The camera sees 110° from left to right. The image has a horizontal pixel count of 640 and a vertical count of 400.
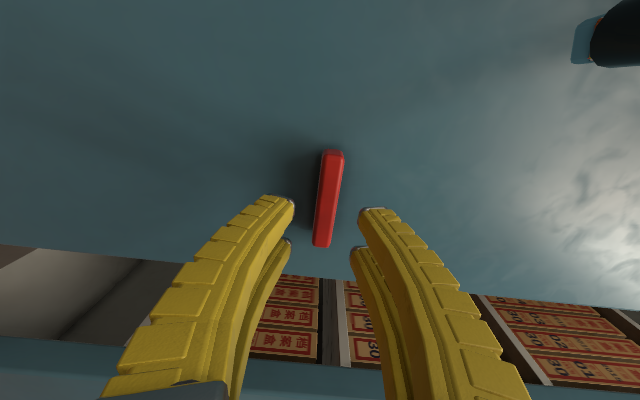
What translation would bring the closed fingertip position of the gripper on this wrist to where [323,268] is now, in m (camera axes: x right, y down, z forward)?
(0.001, 0.047, 0.083)

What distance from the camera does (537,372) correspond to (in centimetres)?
42.1

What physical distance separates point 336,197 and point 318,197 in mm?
13

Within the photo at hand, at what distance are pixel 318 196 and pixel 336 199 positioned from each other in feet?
0.04

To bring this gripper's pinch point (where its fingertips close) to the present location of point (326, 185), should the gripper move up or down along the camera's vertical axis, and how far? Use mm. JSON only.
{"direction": "up", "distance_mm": 33}

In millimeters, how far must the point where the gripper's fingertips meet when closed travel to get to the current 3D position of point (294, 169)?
65

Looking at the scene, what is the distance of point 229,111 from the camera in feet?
0.54

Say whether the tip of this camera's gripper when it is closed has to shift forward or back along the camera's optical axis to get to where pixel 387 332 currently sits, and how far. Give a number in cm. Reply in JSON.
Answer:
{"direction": "back", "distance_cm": 4.7}

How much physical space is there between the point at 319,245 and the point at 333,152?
0.251ft

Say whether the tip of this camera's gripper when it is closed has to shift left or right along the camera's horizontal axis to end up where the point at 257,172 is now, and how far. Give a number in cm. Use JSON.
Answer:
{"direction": "left", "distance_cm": 5.4}

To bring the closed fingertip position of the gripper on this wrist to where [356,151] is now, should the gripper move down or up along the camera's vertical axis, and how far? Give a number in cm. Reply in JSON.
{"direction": "up", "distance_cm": 6.0}

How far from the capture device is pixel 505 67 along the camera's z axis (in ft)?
0.49

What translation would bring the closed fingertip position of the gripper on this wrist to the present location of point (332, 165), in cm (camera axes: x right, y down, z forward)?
(0.6, -4.6, 1.0)

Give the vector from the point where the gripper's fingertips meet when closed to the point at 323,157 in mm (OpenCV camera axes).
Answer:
(0, -52, 10)

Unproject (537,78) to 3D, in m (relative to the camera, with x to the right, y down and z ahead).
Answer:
(0.147, -0.082, 0.152)

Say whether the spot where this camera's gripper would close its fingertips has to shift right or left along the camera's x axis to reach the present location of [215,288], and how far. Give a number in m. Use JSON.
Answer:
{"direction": "left", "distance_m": 0.035}

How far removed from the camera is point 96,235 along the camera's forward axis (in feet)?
0.71

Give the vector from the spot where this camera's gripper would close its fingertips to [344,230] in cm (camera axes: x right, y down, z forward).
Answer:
(2.0, 0.6, 6.3)

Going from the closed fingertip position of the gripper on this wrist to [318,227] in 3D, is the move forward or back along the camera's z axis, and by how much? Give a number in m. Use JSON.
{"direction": "forward", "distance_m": 0.032}

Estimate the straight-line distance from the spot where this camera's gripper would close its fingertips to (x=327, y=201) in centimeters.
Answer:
3.1
